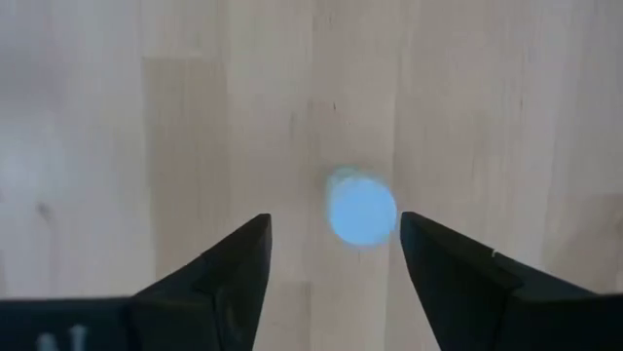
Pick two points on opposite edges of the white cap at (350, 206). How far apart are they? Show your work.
Actual span ≈ 2.8 cm
Edge pixels: (326, 206), (396, 206)
Span in pixels = 396 - 326 = 70 px
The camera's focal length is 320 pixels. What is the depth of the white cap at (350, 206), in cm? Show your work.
Depth = focal length * actual span / span in pixels = 320 * 2.8 / 70 = 12.8 cm
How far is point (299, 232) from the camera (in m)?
0.193
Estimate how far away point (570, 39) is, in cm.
17.5
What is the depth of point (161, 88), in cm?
18.2
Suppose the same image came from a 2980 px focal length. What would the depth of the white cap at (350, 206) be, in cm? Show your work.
Depth = focal length * actual span / span in pixels = 2980 * 2.8 / 70 = 119.2 cm
